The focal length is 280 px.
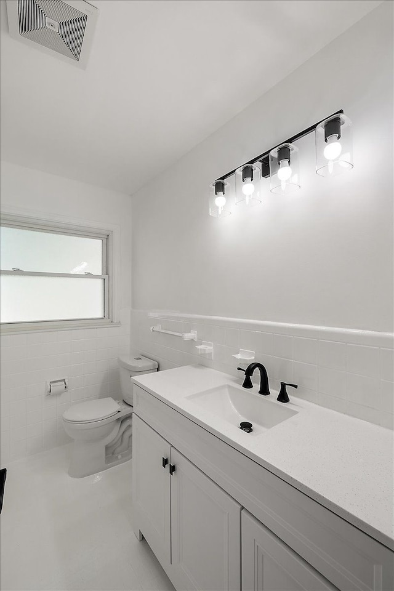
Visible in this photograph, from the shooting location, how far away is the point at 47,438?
2387 millimetres

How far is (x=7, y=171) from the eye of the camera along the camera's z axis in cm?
222

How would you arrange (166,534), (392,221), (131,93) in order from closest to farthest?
1. (392,221)
2. (166,534)
3. (131,93)

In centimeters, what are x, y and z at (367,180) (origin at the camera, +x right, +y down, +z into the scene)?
(65, -44, 107)

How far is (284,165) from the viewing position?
127 centimetres

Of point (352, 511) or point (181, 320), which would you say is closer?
point (352, 511)

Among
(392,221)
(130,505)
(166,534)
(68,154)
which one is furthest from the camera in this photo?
(68,154)

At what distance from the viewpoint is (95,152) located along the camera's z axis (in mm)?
2102

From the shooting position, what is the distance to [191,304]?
6.65ft

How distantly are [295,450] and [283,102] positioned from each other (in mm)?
1545

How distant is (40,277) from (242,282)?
185cm

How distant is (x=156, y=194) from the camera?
2.48 metres

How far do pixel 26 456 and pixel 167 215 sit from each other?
2297mm

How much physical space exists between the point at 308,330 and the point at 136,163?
73.8 inches

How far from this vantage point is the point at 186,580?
113 centimetres

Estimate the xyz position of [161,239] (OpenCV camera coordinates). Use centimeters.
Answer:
(-30, -48, 238)

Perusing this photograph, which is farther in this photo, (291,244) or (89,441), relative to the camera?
(89,441)

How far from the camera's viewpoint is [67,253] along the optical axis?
2.60 metres

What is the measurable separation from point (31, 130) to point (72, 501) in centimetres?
244

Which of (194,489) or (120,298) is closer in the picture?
(194,489)

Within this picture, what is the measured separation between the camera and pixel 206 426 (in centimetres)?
101

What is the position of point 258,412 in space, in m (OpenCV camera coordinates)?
(0.29, 0.54, 1.29)

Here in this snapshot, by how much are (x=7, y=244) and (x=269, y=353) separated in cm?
224
